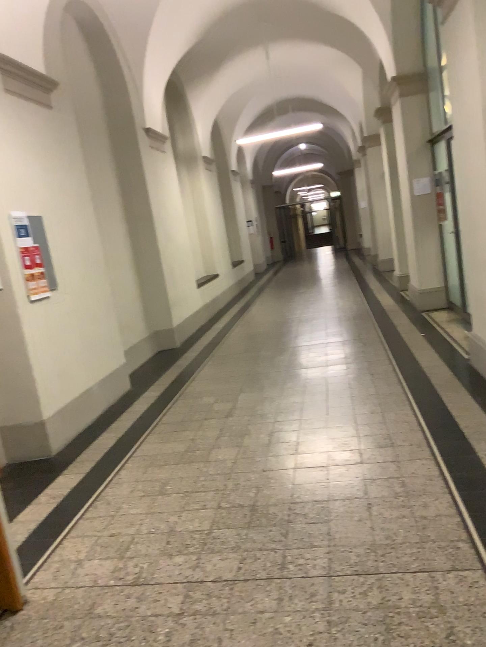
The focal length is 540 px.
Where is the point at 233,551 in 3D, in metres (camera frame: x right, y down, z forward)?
(-0.04, 1.10, 2.51)

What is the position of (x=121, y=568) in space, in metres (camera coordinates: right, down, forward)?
(-0.56, 1.18, 2.51)

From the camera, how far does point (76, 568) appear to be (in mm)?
2570

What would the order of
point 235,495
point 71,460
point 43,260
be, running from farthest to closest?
point 43,260 → point 71,460 → point 235,495

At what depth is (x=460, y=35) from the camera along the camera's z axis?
12.6 ft

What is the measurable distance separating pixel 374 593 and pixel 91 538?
4.92 feet

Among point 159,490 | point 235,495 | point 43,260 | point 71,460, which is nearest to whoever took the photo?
point 235,495

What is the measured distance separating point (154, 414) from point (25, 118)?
8.62 ft

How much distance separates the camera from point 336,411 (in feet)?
13.4

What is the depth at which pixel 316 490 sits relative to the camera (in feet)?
9.71

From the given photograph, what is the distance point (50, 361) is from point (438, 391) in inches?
116

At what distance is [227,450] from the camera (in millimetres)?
3703

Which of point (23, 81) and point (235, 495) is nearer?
point (235, 495)

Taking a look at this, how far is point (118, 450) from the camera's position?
4.01m

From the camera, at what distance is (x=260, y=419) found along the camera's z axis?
13.7 feet

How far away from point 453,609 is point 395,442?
4.84 ft

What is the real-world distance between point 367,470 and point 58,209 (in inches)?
128

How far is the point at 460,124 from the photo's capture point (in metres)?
4.21

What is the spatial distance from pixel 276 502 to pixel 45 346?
2278 mm

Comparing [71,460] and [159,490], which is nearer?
[159,490]

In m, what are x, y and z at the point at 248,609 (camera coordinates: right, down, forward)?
(0.02, 1.16, 2.12)

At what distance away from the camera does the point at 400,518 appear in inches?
101
